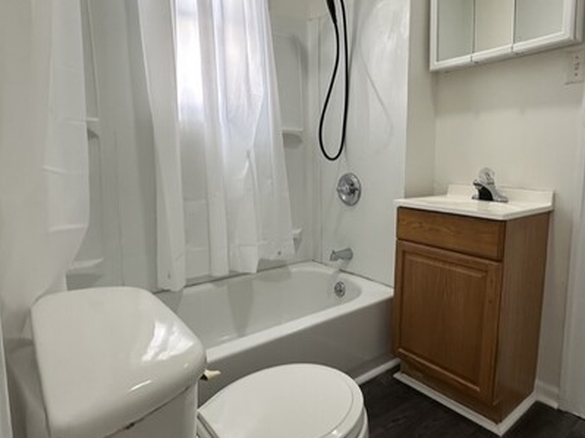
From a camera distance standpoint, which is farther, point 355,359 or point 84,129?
point 355,359

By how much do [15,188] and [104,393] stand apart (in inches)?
19.5

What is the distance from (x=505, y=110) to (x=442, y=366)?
41.5 inches

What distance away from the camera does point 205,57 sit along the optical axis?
1.67m

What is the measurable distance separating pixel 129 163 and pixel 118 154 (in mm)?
56

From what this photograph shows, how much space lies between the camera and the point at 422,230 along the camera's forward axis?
4.92 feet

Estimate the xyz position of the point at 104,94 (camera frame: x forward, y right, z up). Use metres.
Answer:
(1.65, -0.74, 0.50)

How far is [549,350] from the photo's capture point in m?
1.47

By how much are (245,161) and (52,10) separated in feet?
3.25

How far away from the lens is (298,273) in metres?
2.16

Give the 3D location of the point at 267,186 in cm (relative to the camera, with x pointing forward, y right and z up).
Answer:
(189, -10, 16)

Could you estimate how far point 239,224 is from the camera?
72.5 inches

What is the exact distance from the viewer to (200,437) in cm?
95

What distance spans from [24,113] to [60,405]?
58cm

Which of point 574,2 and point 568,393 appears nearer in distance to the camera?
point 574,2

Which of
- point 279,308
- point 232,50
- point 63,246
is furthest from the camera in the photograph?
point 279,308

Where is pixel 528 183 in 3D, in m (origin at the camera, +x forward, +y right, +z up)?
(1.48, 0.94, 0.14)

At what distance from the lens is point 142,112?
5.69 feet

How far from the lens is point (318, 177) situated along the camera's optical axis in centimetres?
224

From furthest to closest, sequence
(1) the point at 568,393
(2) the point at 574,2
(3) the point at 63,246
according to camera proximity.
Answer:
(1) the point at 568,393
(2) the point at 574,2
(3) the point at 63,246

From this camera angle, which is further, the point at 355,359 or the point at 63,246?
the point at 355,359

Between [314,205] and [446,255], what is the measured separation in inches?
38.8

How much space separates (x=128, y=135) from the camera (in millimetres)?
1719
